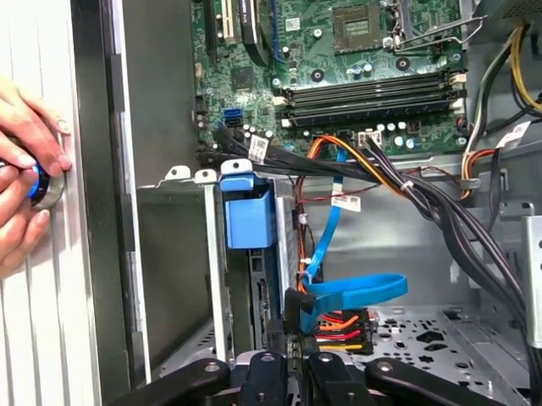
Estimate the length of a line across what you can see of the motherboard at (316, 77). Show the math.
True span ~ 24.3 cm
Edge pixels: (195, 77), (464, 77)
Apparent span = 464 - 195 = 269 px
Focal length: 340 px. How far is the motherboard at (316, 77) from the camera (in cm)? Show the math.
Depth = focal length * true span / apparent span = 340 * 24.3 / 269 = 30.7 cm
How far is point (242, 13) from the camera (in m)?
0.255
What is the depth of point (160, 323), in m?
0.231
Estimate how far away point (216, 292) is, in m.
0.190
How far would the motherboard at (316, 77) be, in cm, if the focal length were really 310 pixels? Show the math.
Depth = focal length * true span / apparent span = 310 * 24.3 / 269 = 28.0 cm
